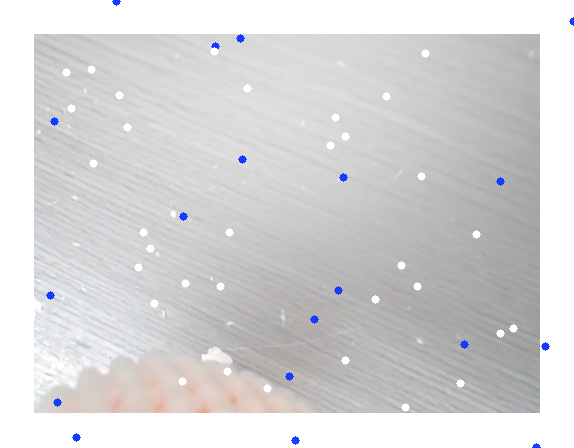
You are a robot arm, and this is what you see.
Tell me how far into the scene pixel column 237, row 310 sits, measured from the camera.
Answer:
Approximately 17.0cm.
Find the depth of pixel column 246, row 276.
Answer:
About 17.0cm.
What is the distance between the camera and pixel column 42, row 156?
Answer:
Close to 16.8cm.
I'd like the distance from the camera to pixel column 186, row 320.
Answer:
It's roughly 17.0cm from the lens.
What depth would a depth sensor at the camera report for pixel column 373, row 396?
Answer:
17.1cm from the camera.
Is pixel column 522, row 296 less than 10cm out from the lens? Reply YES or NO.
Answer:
NO.
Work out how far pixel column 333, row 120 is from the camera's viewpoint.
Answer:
That's 16.9cm.
